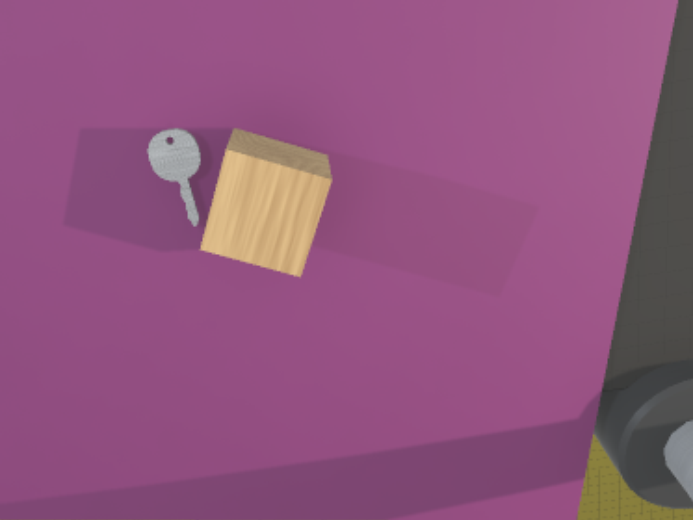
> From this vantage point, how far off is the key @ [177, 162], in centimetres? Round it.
The camera is 37 cm from the key @ [177, 162].
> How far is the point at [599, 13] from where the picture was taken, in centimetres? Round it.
Maybe 36 cm.
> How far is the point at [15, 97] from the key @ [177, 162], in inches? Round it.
It comes to 3 in.
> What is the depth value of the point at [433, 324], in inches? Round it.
16 in or so.
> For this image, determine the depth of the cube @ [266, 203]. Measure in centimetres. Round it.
Roughly 33 cm from the viewpoint.
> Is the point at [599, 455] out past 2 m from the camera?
no
